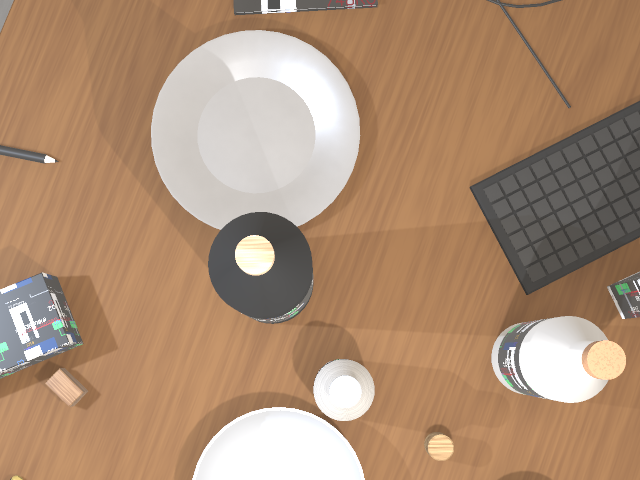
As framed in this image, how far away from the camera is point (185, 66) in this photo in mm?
1103

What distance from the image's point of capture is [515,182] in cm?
109.2

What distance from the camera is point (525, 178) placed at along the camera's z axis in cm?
109.2

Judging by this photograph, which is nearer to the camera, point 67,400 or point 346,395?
point 346,395

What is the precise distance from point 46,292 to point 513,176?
1.637 feet

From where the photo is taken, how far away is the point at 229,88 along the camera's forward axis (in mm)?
1116

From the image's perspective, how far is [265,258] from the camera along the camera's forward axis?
78.7cm

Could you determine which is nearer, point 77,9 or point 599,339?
point 599,339

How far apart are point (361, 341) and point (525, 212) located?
221mm

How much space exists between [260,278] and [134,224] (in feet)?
1.087

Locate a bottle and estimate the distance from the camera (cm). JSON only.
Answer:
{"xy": [343, 389], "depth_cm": 95.1}

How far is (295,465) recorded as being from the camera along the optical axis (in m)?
1.072

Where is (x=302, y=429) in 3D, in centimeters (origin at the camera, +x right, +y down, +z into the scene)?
(-1.8, 19.5, 105.9)

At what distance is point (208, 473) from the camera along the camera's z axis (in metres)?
1.045

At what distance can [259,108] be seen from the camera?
43.83 inches

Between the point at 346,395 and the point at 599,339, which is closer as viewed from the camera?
the point at 599,339

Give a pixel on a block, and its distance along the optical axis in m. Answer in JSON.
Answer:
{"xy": [66, 387], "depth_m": 1.060}

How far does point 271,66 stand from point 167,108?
0.121 metres

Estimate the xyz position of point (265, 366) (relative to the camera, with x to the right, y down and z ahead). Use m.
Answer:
(-0.058, 0.134, 1.087)
